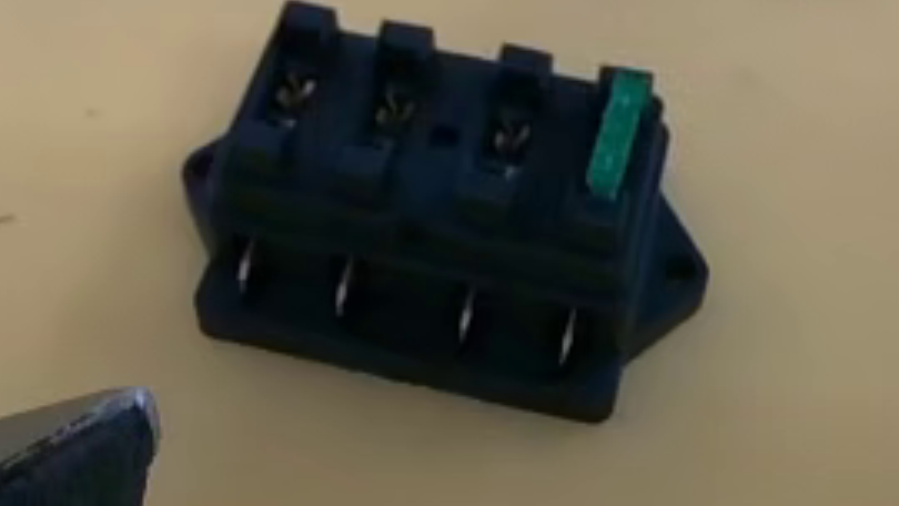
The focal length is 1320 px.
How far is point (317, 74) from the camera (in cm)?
18.8
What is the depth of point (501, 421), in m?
0.20
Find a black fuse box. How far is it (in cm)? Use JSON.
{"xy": [417, 214], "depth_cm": 17.5}
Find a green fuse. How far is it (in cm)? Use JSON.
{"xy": [630, 84], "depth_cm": 17.9}
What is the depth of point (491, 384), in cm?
18.8
